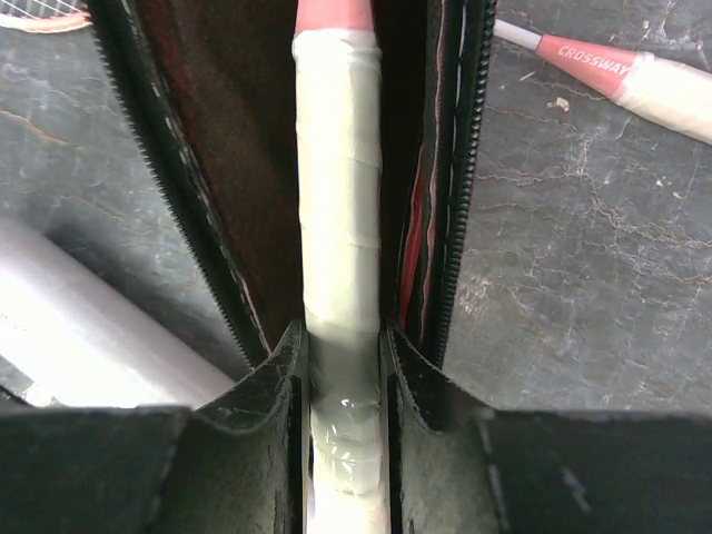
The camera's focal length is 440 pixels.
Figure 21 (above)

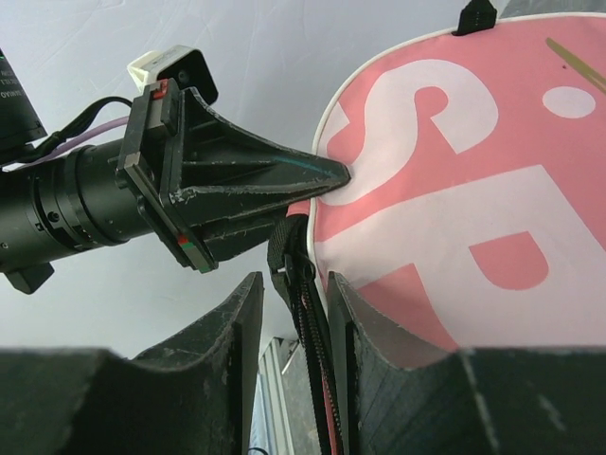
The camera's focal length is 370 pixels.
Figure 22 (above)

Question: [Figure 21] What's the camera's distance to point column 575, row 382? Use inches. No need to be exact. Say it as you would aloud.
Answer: Ten inches

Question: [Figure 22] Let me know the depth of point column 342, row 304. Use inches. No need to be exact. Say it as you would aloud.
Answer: Four inches

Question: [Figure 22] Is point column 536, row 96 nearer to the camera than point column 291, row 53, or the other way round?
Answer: Point column 536, row 96

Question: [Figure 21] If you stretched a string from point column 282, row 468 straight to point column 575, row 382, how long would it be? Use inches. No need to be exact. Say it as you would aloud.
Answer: Nine inches

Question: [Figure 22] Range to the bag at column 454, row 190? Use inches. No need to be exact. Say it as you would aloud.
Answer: Six inches

